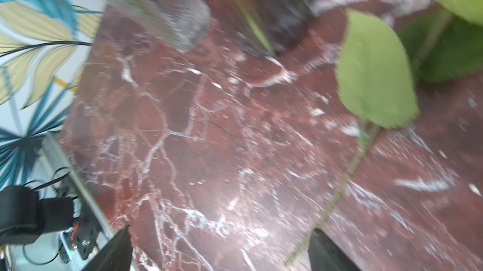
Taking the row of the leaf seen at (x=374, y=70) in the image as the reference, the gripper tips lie below it.
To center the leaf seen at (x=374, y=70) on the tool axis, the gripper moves 4.7 inches to the right and 1.4 inches up.
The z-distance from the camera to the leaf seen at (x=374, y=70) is 6.9 inches.
